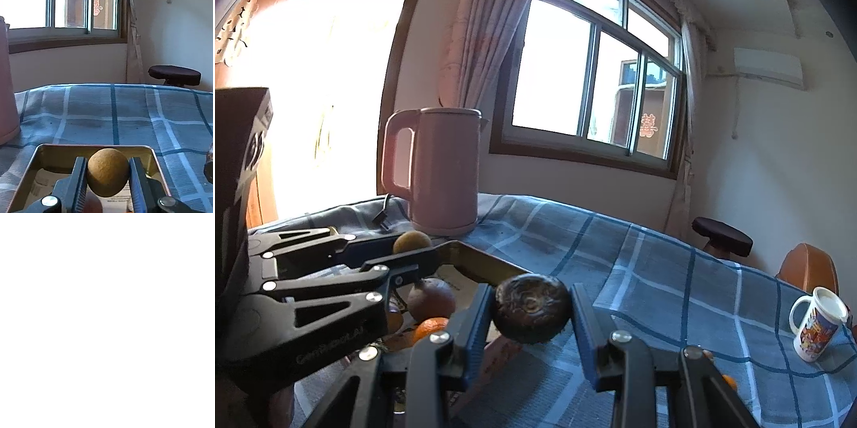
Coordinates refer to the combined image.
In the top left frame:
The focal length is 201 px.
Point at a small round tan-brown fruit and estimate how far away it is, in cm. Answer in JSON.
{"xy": [107, 172], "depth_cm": 10.3}
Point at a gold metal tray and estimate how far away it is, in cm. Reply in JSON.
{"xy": [44, 157], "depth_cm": 25.4}
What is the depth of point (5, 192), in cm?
21.5
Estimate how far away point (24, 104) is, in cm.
44.1
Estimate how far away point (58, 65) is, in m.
1.484
